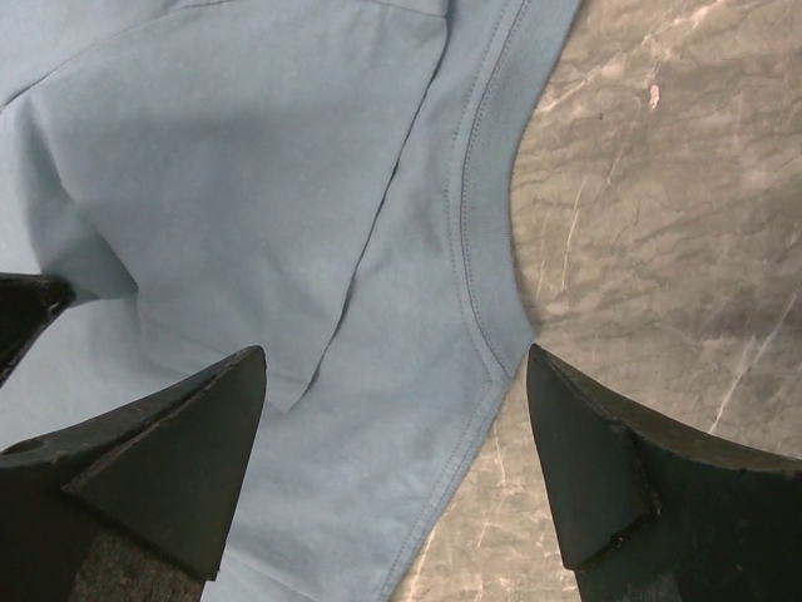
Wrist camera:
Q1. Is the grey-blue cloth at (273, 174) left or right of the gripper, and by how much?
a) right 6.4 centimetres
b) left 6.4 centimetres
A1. b) left 6.4 centimetres

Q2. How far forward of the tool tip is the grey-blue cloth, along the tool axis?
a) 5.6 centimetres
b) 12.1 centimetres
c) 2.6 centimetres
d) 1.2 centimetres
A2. b) 12.1 centimetres

